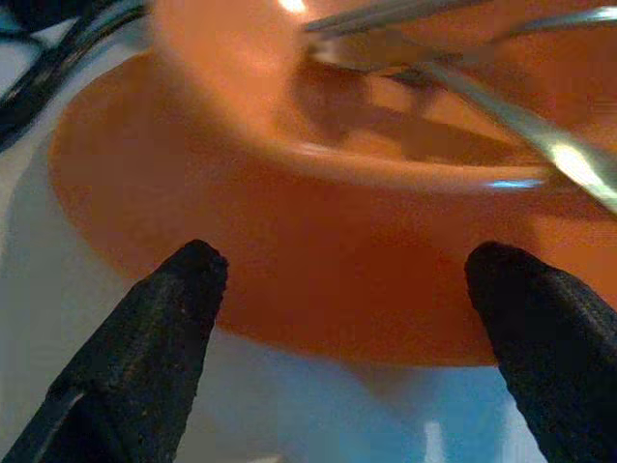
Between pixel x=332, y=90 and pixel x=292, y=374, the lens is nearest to pixel x=292, y=374.
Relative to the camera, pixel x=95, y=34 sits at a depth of 22.2 cm.
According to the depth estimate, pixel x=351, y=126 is 13.8 cm from the camera.
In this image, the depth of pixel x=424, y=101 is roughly 13.9 cm.
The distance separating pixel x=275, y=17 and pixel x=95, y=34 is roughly 13.1 cm.
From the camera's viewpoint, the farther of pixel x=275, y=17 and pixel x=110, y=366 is pixel x=275, y=17.
